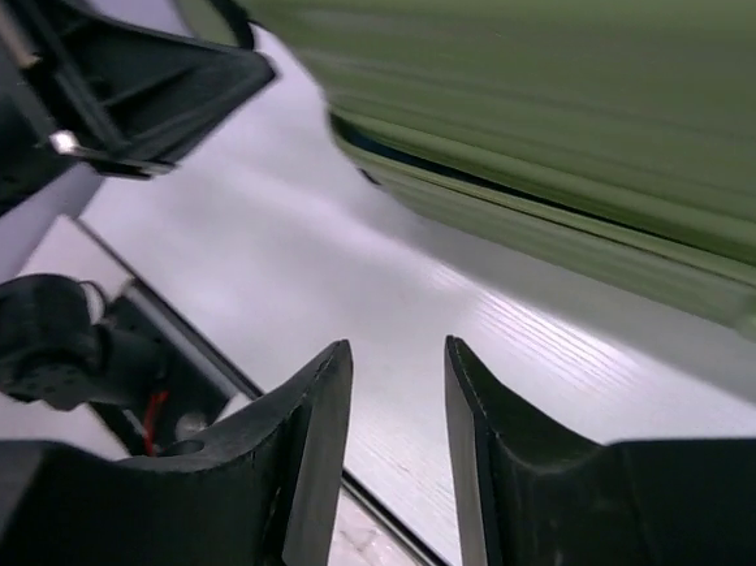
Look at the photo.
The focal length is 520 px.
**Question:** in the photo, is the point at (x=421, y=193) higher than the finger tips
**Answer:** Yes.

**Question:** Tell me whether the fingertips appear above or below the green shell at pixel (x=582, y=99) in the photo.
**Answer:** Below.

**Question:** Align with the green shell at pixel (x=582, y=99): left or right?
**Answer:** Right.

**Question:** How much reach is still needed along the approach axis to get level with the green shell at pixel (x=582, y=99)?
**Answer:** 7.9 cm.

